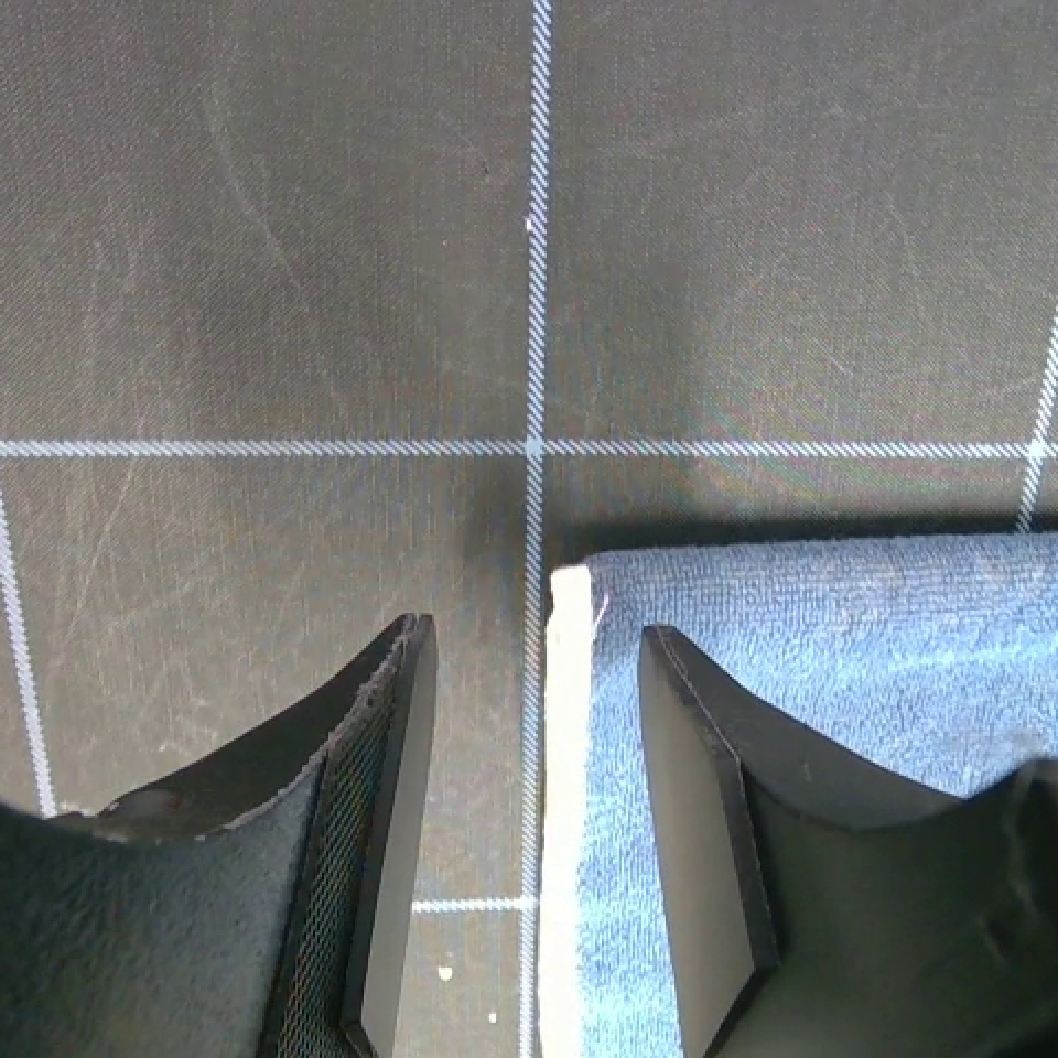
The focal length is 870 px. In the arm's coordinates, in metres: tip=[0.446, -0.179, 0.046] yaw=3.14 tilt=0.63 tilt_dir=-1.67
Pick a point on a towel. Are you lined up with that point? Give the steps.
Towel: pixel (957, 660)
Where the gripper would land if lowered straight down: (526, 586)
Error right in the picture ~ 0.090 m
Error up in the picture ~ -0.015 m
Picture right, in the arm's axes = (cos(yaw), sin(yaw)) = (cos(3.14), sin(3.14)) = (-1.000, 0.002)
Picture up, in the arm's axes = (-sin(yaw), cos(yaw)) = (-0.002, -1.000)
Move = error right * picture right + error up * picture up = 0.090 * (-1.000, 0.002) + (-0.015) * (-0.002, -1.000) = (-0.090, 0.015) m
Goal = tip + move = (0.446, -0.179) + (-0.090, 0.015) = (0.356, -0.164) m
Length of the move = sqrt((-0.090)**2 + 0.015**2) = 0.091 m
Lined up (within 0.02 m)? 0.091 >= 0.02, so no
